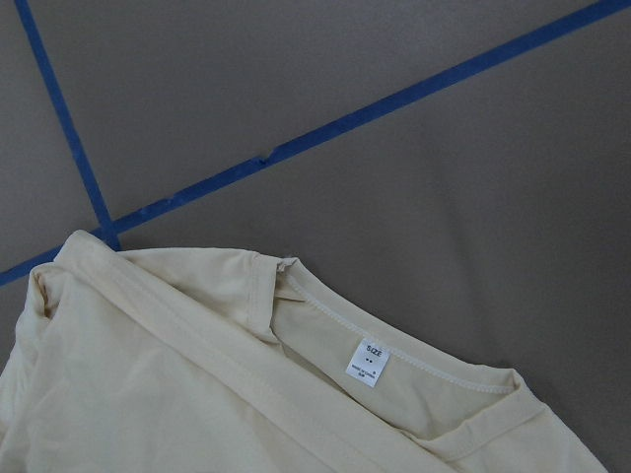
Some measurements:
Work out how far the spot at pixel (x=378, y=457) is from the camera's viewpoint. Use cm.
29
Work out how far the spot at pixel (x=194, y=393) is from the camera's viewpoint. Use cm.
31
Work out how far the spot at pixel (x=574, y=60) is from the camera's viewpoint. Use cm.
27
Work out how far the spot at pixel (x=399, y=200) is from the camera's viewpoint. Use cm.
29
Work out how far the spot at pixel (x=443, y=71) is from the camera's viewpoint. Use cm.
28
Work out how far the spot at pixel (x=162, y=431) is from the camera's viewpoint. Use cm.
32
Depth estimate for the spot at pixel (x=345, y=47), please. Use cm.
29
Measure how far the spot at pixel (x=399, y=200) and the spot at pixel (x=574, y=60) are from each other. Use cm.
13
